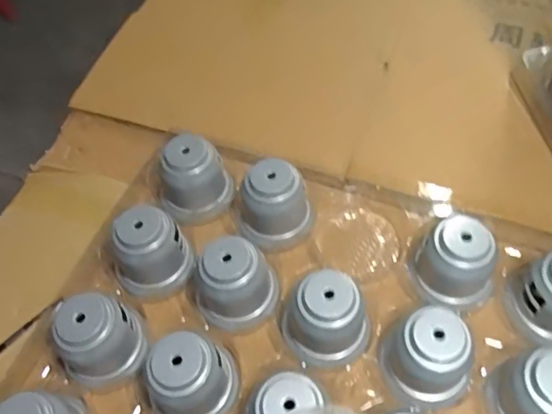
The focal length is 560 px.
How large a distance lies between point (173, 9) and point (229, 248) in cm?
47.9

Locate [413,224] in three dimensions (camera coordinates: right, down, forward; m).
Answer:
(0.160, 0.021, 0.653)

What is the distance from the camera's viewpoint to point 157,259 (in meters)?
0.590

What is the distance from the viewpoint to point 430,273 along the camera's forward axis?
58.5cm

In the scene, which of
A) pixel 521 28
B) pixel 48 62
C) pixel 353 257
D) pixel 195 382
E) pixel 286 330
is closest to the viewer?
pixel 195 382

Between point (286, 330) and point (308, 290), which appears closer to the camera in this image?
point (308, 290)

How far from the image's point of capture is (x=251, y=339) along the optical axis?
596mm

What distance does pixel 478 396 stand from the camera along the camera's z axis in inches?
21.87

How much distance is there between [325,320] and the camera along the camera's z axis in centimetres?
52.3

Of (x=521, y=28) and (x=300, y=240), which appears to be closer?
(x=300, y=240)

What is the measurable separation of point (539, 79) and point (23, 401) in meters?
0.706

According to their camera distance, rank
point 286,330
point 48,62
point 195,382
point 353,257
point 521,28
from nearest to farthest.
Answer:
point 195,382, point 286,330, point 353,257, point 521,28, point 48,62

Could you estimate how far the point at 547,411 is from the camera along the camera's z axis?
478 millimetres

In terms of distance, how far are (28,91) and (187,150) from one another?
5.426ft

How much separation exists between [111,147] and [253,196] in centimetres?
24.9

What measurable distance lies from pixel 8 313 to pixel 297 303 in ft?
1.117

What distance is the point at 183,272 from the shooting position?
0.625m

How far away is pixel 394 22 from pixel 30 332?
827mm

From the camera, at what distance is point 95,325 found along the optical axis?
531 mm

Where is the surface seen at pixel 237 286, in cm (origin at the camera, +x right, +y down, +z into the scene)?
(-3.8, 7.8, 55.2)

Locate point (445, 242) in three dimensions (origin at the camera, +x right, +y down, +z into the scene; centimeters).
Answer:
(16.8, 3.5, 55.3)

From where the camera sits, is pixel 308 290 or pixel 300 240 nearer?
pixel 308 290

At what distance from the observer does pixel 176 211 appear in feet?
2.181
